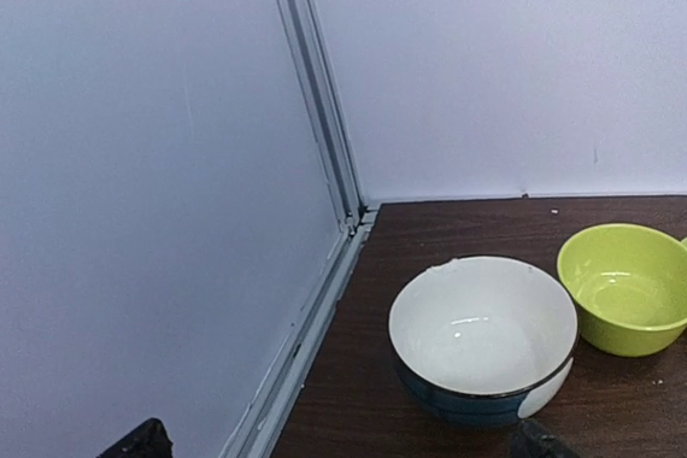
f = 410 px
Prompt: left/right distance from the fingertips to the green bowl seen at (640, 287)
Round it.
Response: 23 cm to the right

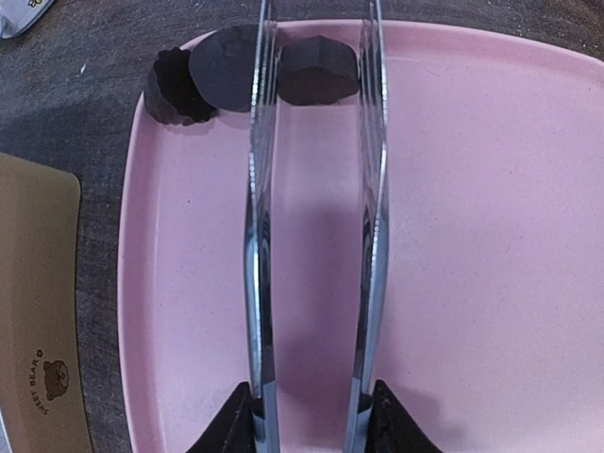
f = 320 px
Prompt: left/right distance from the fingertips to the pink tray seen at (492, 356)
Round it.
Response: 6 cm to the right

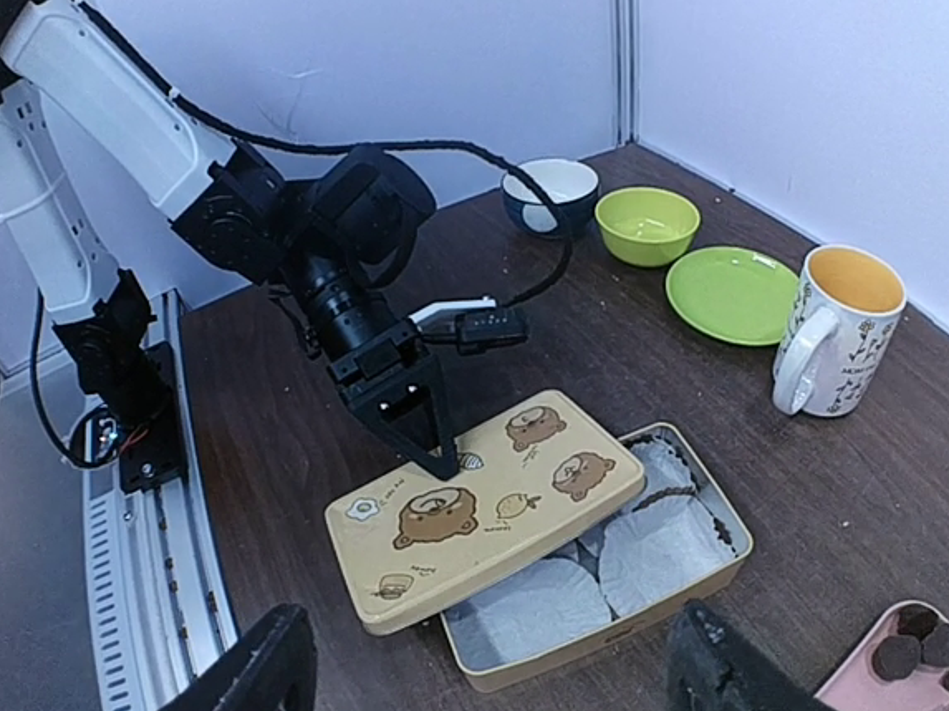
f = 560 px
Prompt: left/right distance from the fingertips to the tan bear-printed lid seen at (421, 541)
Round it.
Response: 4 cm to the left

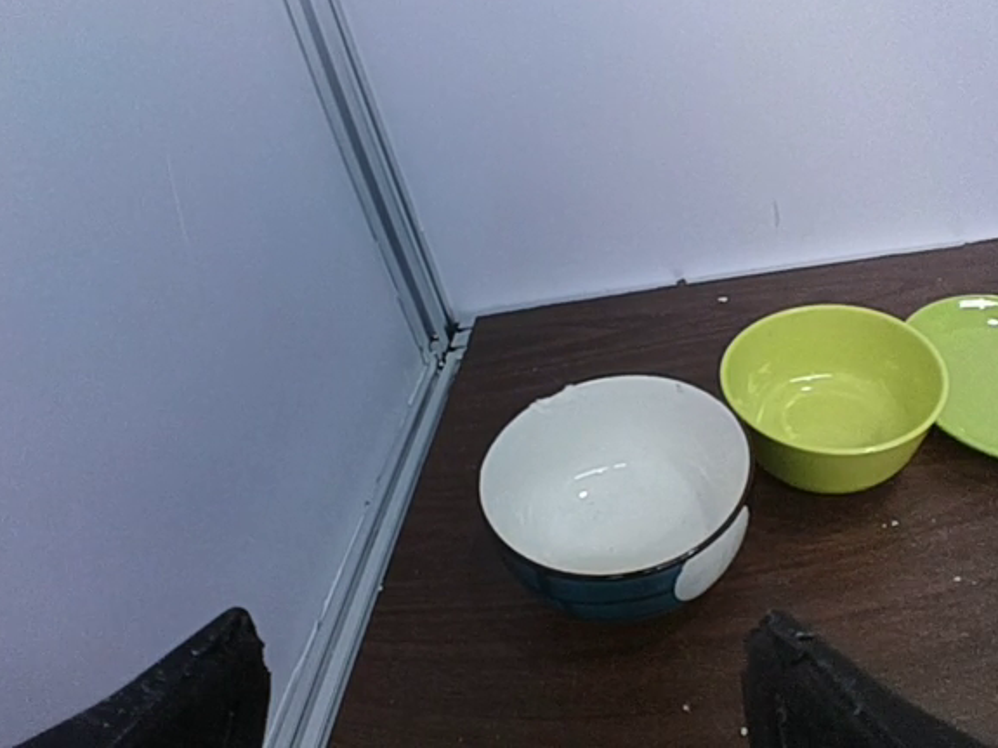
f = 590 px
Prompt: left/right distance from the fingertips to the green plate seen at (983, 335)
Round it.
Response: 30 cm to the right

